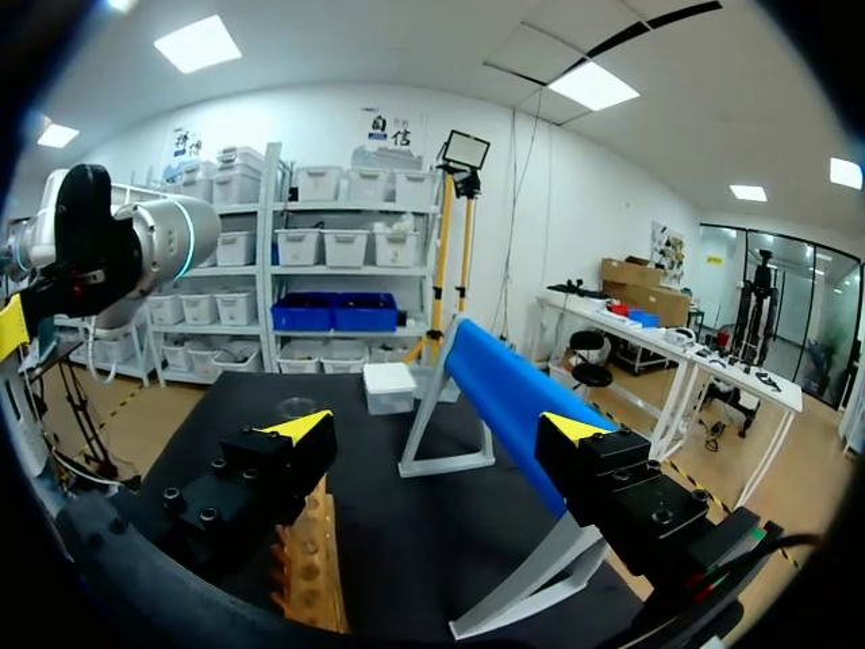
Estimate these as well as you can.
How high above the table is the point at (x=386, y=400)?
It's 3.2 cm up.
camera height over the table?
The camera is at 36.2 cm.
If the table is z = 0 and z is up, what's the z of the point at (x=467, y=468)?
Its height is 0.0 cm.
